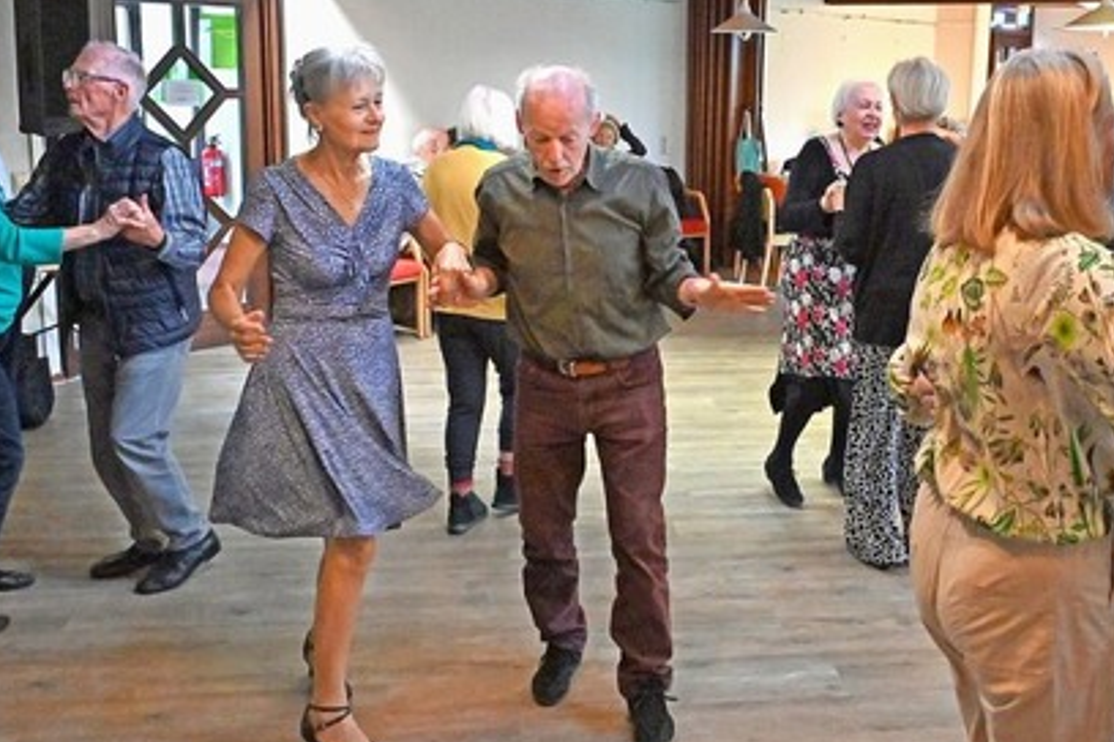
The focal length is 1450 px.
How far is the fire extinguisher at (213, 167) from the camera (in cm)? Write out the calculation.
Edge pixels: (212, 136), (218, 197)
Actual span ≈ 33.7 cm
Span in the image = sqrt((218 - 212)^2 + (197 - 136)^2) = 61 px
Distance = focal length * actual span / span in the image = 1450 * 33.7 / 61 = 801.1 cm
